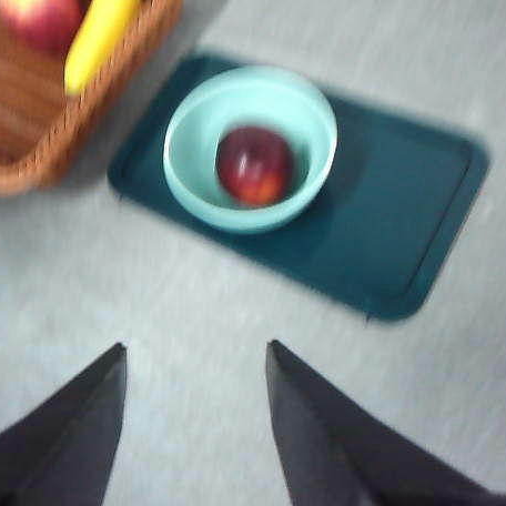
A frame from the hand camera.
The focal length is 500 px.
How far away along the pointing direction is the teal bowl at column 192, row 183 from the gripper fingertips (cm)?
26.4
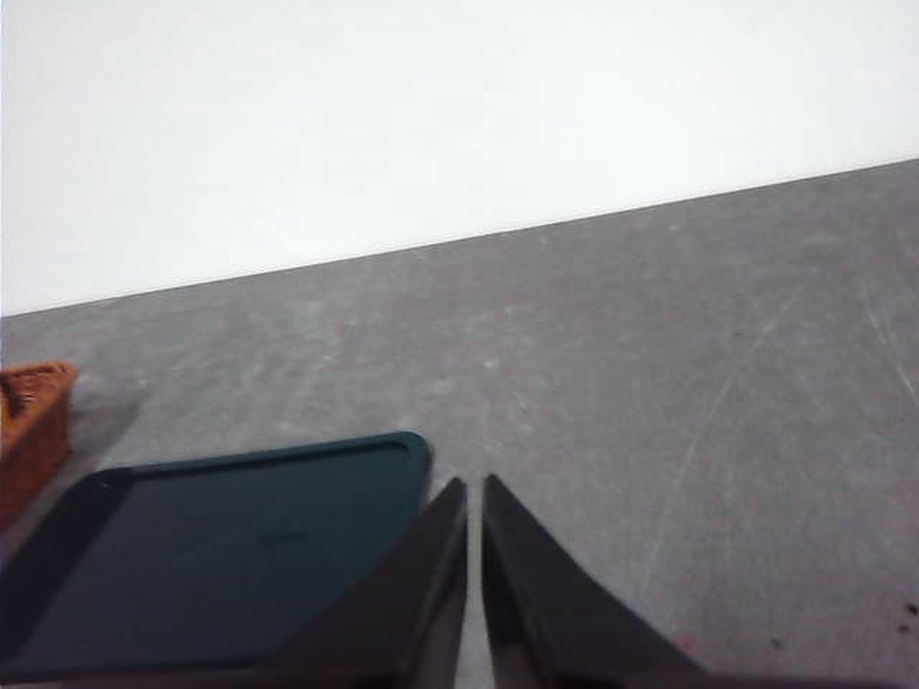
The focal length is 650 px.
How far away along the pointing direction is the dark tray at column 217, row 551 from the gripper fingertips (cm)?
21.5
